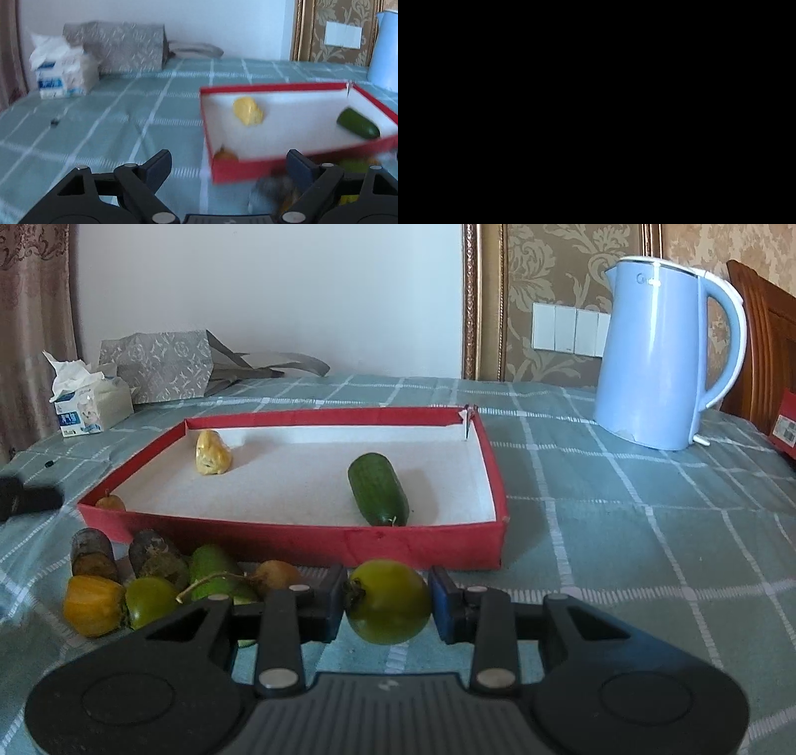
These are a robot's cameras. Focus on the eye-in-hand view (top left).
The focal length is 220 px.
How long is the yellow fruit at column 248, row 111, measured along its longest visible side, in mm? about 50 mm
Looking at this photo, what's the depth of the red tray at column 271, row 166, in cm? about 21.8 cm
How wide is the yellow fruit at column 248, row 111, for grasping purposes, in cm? about 3.6 cm
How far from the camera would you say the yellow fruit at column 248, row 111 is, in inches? about 12.5 in
